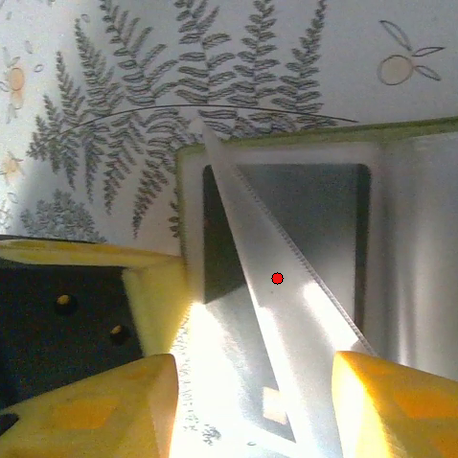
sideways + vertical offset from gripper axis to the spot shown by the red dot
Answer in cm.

Right 0.7 cm, up 0.8 cm.

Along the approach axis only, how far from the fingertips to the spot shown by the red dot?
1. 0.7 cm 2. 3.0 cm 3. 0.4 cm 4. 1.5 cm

2

